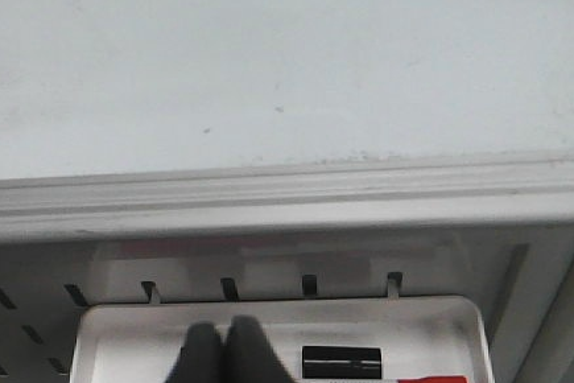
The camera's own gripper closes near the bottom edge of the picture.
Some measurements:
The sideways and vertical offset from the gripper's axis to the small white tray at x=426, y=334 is 10.2 centimetres right and 10.8 centimetres down.
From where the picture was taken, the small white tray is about 32.3 centimetres away.
